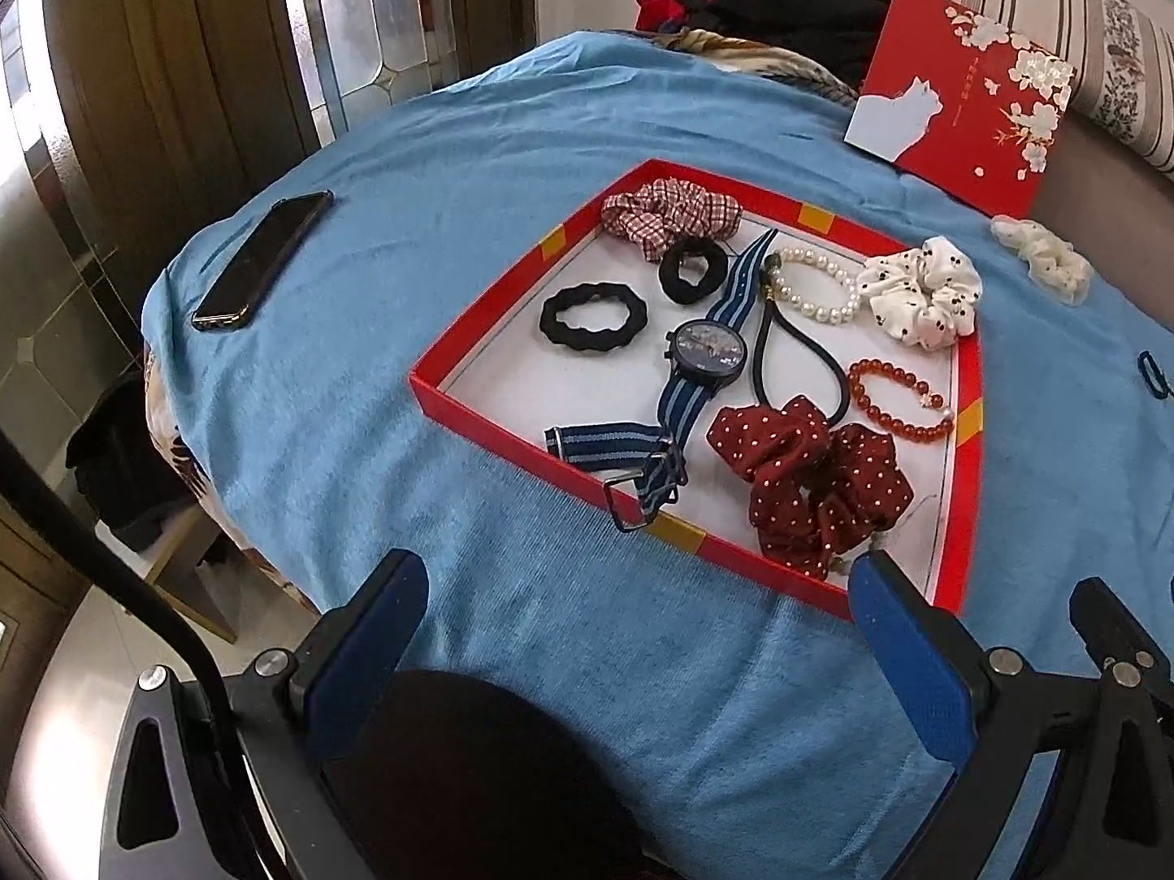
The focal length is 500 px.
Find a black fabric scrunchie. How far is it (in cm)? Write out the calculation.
Position in the image: (578, 340)
Edge pixels: (540, 317), (647, 317)
Span in the image = 647 - 540 = 107 px
Actual span ~ 5.7 cm
Distance from the camera = focal length * actual span / span in the image = 500 * 5.7 / 107 = 26.6 cm
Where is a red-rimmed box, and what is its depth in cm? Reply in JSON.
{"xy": [470, 332], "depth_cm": 24.6}
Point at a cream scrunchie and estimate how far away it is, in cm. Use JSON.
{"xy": [920, 292], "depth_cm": 27.3}
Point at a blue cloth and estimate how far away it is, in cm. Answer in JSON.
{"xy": [740, 717], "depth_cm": 16.5}
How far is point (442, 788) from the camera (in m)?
0.133
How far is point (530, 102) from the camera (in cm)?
50.0
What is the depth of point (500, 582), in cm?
19.4
